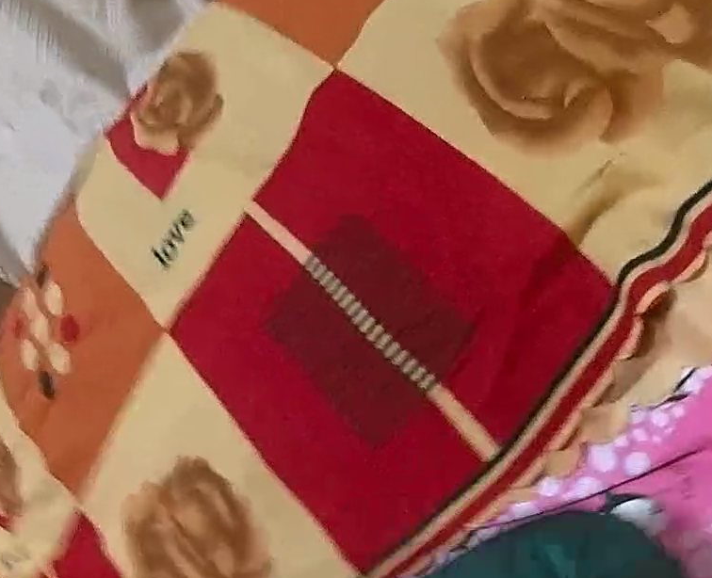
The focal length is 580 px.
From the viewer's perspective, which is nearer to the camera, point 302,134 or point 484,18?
point 484,18

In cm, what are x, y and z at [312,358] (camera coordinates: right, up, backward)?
(-3.2, -5.0, -42.5)

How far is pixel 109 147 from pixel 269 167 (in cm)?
22.6

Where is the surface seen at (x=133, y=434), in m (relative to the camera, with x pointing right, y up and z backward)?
(-0.217, -0.130, -0.522)

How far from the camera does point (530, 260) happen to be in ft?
1.146

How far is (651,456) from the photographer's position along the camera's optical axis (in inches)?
11.79

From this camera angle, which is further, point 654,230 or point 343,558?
point 343,558

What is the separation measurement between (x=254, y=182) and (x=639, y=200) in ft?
0.935

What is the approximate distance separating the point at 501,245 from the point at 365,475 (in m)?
0.186

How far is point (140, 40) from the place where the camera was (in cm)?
71.2

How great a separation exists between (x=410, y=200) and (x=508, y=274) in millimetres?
86

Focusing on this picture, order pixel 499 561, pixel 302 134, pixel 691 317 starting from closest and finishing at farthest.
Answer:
1. pixel 499 561
2. pixel 691 317
3. pixel 302 134

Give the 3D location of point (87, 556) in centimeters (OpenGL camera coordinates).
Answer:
(-32.3, -29.2, -57.7)

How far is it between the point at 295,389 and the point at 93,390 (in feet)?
0.832

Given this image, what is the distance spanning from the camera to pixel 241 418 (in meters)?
0.454

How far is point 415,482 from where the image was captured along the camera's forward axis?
0.381 metres

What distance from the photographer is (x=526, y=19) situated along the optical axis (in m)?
0.352

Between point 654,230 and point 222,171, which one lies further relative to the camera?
point 222,171

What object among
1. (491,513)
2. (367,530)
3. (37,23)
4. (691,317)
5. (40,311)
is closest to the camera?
(691,317)

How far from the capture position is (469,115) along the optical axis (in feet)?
1.234

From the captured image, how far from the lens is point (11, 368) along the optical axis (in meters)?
0.628

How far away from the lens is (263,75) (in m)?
0.459

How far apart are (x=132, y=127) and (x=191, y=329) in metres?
0.223
